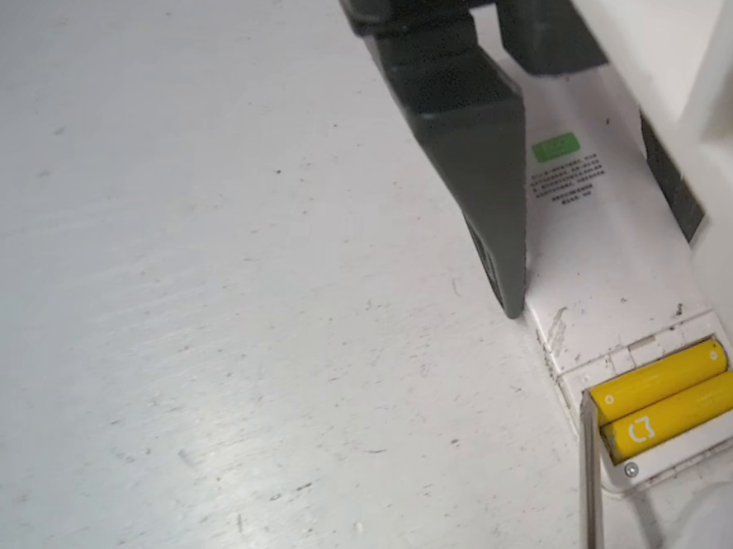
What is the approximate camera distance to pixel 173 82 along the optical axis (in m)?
0.23

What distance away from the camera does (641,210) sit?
6.11 inches

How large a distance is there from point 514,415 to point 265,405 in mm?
69

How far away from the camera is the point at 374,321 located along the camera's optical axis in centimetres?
17.6

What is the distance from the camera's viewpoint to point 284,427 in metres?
0.17

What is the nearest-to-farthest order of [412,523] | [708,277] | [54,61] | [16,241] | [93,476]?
[708,277], [412,523], [93,476], [16,241], [54,61]

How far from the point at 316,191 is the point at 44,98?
0.09 m

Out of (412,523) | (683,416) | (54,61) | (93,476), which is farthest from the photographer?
(54,61)

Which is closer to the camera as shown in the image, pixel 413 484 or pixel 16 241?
pixel 413 484

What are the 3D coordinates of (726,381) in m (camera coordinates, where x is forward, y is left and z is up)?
(0.129, -0.096, -0.027)

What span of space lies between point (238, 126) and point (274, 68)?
0.03m

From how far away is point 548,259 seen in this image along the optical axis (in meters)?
0.16

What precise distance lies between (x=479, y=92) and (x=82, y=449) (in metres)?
0.14

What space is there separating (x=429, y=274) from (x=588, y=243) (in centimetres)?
5.1

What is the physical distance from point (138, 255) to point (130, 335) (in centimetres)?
2.4

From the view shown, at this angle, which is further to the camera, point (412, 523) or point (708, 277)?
point (412, 523)

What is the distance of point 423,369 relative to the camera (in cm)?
16.6

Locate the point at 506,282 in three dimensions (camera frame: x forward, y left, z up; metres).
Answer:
(0.147, -0.037, -0.002)

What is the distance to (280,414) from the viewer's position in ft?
0.56

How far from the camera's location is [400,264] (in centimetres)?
18.3

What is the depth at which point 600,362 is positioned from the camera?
14.0cm

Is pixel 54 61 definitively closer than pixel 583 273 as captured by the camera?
No

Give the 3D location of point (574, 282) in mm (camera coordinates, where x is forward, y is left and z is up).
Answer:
(151, -58, -1)
